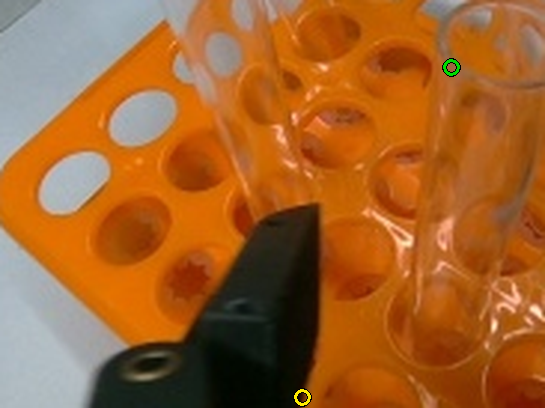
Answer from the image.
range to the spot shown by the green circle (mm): 67
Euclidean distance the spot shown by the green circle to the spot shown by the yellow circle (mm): 43
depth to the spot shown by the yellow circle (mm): 80
